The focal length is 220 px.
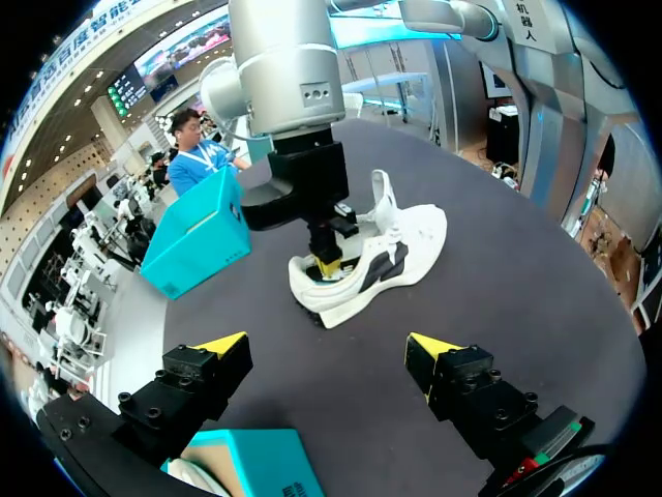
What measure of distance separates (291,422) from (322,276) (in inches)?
9.00

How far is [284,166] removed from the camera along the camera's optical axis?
0.190 metres

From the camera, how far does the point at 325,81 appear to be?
14.3cm

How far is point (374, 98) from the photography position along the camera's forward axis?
3.561 meters

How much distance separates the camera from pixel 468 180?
445 mm

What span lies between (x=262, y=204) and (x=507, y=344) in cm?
36.3

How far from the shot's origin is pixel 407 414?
215 millimetres

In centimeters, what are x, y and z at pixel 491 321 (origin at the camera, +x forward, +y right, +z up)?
(24.8, 24.2, -10.1)

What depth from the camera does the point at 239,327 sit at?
38.9cm

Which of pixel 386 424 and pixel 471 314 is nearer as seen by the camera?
pixel 386 424

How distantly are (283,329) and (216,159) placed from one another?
4.537ft

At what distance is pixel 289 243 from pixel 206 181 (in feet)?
1.545

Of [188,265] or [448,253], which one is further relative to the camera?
[188,265]

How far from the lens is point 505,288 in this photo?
26.7cm

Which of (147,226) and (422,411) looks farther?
(147,226)

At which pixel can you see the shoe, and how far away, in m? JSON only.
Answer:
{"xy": [393, 250], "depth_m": 0.302}

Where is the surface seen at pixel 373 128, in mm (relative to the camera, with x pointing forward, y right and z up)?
(809, 191, 530)

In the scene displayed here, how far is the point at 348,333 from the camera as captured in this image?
12.59 inches
